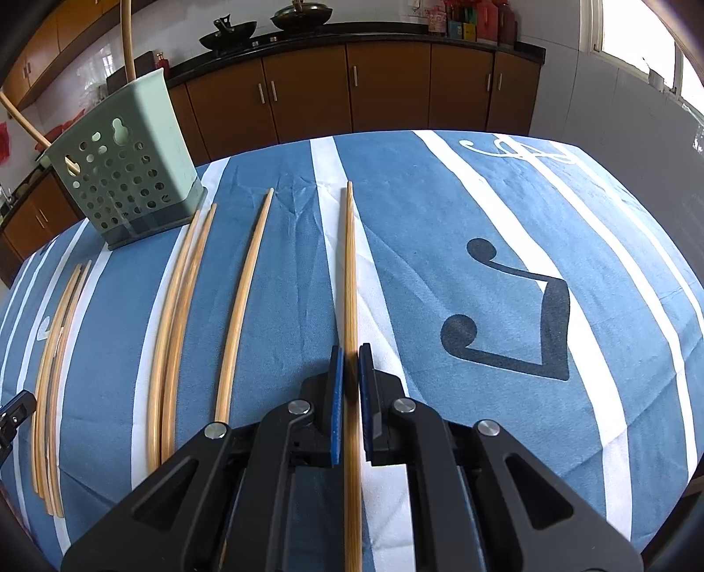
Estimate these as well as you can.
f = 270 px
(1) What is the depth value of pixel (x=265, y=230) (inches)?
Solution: Approximately 7.8 in.
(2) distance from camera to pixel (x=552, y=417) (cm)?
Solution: Approximately 10.0 cm.
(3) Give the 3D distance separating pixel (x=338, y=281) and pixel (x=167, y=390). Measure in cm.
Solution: Approximately 12.2 cm.
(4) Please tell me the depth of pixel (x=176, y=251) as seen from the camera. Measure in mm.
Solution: Approximately 194 mm.
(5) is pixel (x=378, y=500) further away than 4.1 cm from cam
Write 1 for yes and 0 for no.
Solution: 1
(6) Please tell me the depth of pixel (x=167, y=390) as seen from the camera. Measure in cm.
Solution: Approximately 11.9 cm.
